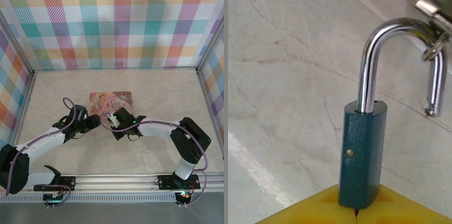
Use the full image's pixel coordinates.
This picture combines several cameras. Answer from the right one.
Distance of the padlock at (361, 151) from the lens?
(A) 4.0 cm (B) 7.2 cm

(B)

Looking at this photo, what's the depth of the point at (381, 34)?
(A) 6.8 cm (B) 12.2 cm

(A)

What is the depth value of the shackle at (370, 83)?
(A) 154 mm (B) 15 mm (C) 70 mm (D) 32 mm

(C)

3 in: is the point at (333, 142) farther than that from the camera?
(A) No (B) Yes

(B)

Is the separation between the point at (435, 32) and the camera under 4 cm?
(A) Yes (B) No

(B)

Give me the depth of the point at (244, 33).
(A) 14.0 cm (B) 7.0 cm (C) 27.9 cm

(A)

